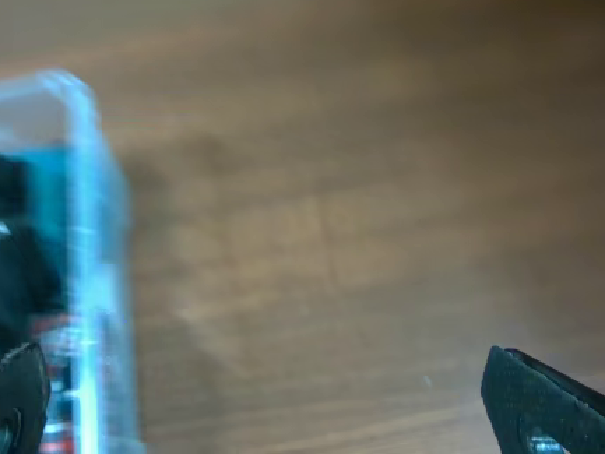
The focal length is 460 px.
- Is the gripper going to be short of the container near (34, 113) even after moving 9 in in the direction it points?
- yep
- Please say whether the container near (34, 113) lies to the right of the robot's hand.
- nope
